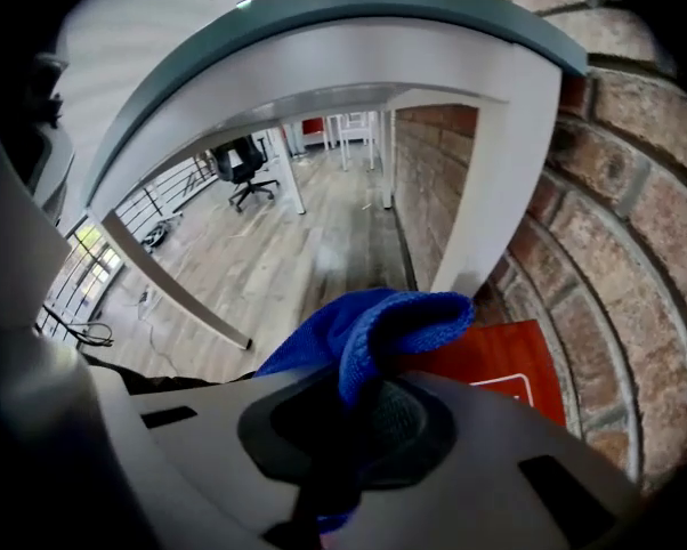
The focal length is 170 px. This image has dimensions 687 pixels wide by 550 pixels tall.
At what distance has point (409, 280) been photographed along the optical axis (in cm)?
77.1

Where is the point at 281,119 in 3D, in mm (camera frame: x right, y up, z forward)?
(-370, 905, 780)

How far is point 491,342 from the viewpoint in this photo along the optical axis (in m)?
0.098

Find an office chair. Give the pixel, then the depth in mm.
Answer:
(248, 164), 1572 mm

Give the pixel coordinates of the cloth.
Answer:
(377, 324)

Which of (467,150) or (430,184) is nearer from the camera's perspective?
(467,150)

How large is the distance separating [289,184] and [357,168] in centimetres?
130.4

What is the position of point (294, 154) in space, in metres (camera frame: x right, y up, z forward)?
(-1.236, 3.015, 3.769)

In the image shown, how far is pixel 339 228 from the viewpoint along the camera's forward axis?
3.975 feet

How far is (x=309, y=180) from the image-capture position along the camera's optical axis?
6.791ft

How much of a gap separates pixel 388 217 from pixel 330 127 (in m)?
3.851

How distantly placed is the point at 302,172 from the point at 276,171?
0.767 meters

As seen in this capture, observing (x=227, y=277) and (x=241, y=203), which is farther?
(x=241, y=203)

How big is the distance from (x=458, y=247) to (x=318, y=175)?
2.463 metres

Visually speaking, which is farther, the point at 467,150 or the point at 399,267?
the point at 399,267

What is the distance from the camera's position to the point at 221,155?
1.403 metres

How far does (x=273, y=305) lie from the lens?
850 millimetres

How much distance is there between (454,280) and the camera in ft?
0.687

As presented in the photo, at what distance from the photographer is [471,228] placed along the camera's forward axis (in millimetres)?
161
